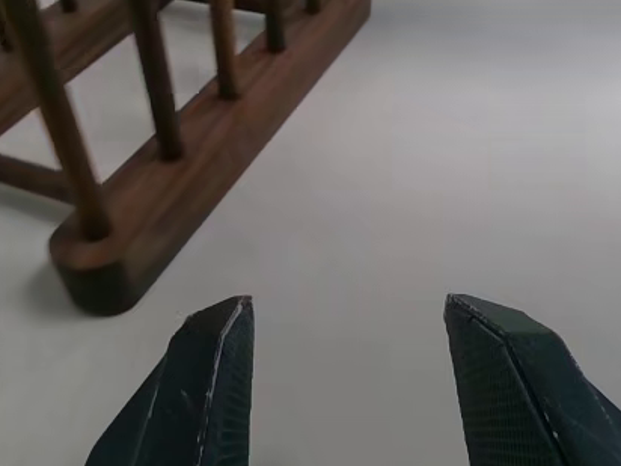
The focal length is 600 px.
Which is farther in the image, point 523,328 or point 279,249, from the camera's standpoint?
point 279,249

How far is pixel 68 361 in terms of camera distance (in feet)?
0.496

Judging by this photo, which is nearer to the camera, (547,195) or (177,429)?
(177,429)

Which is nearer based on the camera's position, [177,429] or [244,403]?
[177,429]

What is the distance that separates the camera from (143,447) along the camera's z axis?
6.5 centimetres

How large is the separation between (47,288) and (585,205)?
0.548 ft

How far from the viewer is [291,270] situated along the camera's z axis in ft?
0.573

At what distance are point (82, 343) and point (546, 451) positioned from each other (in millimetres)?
126

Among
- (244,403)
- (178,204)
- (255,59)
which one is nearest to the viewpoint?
(244,403)

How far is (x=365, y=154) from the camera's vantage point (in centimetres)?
21.5

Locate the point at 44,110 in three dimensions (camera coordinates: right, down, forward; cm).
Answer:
(-6.1, -2.8, 13.5)

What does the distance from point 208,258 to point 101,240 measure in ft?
0.109

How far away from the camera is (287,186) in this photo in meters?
0.203

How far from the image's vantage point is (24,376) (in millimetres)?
147

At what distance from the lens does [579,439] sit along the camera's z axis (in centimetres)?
6.4

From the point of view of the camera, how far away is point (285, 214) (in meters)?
0.193

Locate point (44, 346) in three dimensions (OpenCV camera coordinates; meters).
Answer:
(-0.071, 0.030, 0.155)

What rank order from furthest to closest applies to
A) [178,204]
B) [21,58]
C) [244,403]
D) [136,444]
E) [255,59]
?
[255,59], [178,204], [21,58], [244,403], [136,444]

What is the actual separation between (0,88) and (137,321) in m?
0.122

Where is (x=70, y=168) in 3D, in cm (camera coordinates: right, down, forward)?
(-5.9, -1.6, 14.5)

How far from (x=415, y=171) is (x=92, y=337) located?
0.387 feet

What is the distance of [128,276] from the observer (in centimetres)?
15.7
